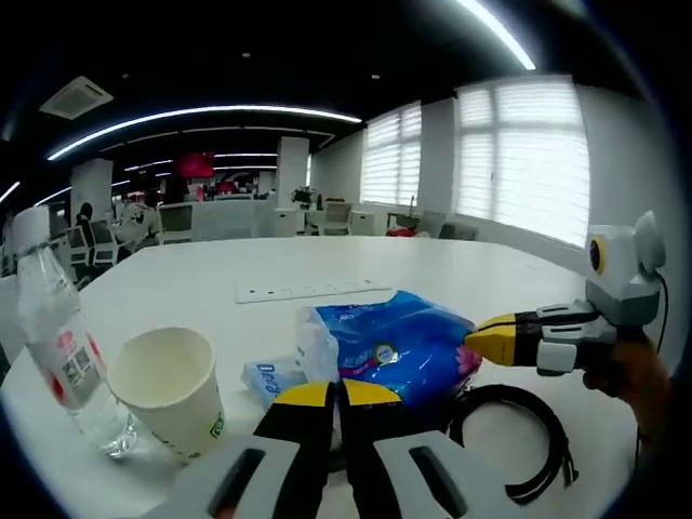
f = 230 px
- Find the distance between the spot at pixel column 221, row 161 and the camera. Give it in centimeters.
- 451.9 cm
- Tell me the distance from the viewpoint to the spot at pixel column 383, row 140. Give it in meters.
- 3.537 m
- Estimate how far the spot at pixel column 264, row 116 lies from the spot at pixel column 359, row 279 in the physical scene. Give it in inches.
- 184.3 in
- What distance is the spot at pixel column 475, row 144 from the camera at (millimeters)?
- 1999 mm
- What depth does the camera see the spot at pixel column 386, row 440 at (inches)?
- 2.3 in
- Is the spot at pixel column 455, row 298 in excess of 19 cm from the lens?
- yes
